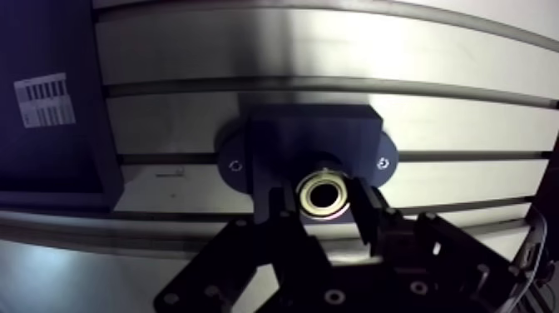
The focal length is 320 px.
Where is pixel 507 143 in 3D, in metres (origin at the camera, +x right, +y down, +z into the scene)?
(0.197, -0.013, 0.208)

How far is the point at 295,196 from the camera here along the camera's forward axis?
17.1 centimetres

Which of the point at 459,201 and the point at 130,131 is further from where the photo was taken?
the point at 459,201

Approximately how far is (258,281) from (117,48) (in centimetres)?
20.7

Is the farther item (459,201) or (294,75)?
(459,201)

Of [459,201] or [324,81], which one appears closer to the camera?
[324,81]

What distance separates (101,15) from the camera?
0.541ft

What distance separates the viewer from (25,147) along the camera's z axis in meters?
0.19

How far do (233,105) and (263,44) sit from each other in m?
0.04

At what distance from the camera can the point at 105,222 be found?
0.24 meters

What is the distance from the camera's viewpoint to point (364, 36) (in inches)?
6.76

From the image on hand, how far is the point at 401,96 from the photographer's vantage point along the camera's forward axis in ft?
0.62

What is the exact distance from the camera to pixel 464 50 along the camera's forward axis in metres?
0.17

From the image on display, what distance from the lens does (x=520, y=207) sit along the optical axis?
242mm

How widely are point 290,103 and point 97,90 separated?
0.395 ft

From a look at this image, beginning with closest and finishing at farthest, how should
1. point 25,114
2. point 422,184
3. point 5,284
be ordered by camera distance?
point 25,114 → point 422,184 → point 5,284

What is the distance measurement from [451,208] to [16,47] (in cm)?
35.8

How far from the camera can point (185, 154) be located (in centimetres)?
21.1

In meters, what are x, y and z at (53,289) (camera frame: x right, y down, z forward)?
(-0.229, 0.139, 0.266)

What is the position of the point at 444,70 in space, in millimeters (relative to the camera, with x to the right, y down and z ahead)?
(116, -59, 181)

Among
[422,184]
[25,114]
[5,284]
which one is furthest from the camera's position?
[5,284]

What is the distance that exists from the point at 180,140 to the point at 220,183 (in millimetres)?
41

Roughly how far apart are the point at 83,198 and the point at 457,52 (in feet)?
0.88
